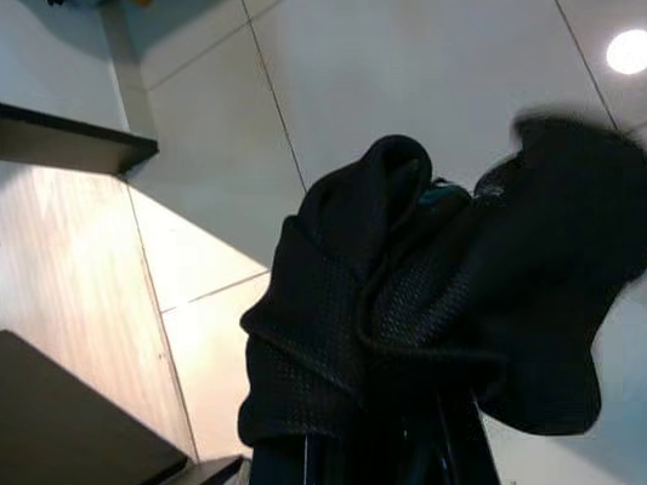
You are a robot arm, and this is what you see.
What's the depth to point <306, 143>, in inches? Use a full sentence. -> The depth of point <306, 143> is 40.1in.
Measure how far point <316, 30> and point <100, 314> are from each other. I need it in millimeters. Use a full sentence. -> The distance of point <316, 30> from point <100, 314> is about 871mm.
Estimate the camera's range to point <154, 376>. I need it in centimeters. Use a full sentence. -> From the lens, point <154, 376> is about 118.7cm away.
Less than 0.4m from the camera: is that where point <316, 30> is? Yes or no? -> no
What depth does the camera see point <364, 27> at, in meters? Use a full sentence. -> From where the picture was taken, point <364, 27> is about 0.963m away.
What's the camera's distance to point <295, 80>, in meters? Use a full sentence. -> The depth of point <295, 80> is 1.025m.
